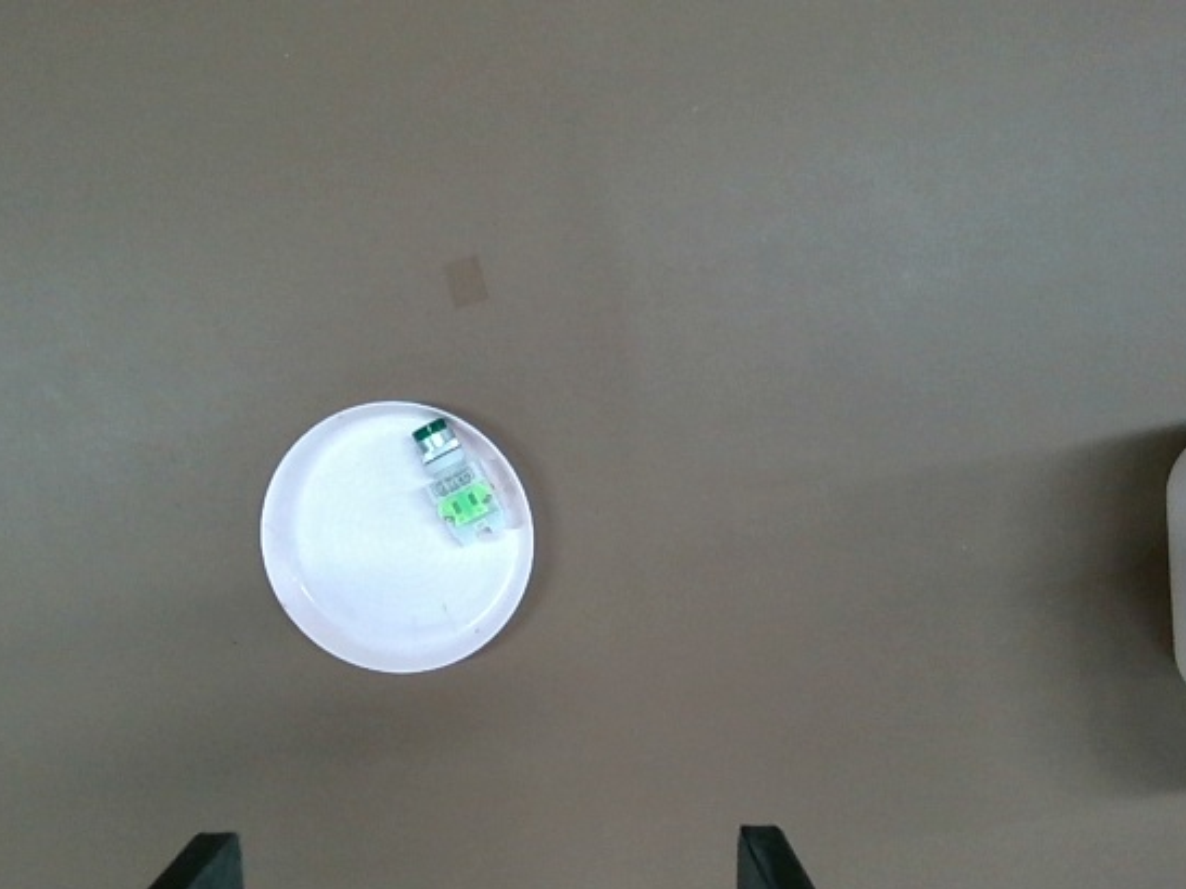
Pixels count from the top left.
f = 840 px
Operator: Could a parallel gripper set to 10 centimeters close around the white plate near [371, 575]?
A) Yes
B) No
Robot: B)
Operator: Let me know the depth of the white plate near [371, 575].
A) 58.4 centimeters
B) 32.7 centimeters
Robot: A)
